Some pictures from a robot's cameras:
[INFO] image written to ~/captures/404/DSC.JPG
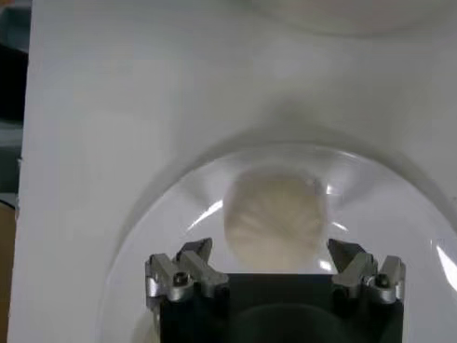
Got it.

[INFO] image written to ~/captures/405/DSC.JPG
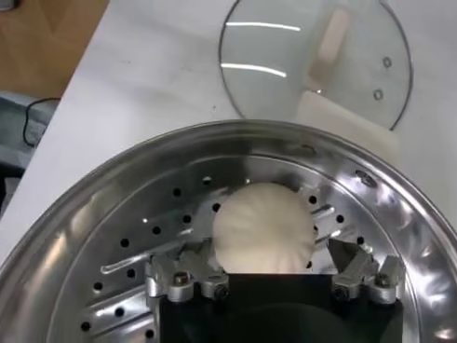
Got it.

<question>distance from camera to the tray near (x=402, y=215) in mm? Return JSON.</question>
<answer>{"estimate_mm": 220}</answer>
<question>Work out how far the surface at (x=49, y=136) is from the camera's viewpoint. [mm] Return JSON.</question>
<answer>{"estimate_mm": 408}</answer>
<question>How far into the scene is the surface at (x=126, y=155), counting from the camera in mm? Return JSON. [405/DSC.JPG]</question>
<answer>{"estimate_mm": 179}</answer>
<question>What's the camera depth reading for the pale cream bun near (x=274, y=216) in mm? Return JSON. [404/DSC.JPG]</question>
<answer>{"estimate_mm": 261}</answer>
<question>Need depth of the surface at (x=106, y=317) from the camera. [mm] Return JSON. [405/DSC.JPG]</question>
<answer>{"estimate_mm": 253}</answer>
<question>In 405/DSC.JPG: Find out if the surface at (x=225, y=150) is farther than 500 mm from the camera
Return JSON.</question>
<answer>{"estimate": false}</answer>
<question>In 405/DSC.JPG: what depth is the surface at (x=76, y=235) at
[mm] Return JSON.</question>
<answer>{"estimate_mm": 230}</answer>
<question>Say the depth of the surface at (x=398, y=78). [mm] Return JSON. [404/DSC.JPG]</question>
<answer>{"estimate_mm": 268}</answer>
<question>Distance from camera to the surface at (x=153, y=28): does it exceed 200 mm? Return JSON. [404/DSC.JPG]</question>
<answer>{"estimate": true}</answer>
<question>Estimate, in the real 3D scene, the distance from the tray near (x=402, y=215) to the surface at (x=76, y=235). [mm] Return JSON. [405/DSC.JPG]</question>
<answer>{"estimate_mm": 242}</answer>
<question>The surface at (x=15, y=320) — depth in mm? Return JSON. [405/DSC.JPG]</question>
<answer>{"estimate_mm": 185}</answer>
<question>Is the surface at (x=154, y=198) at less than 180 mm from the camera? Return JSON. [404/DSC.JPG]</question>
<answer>{"estimate": false}</answer>
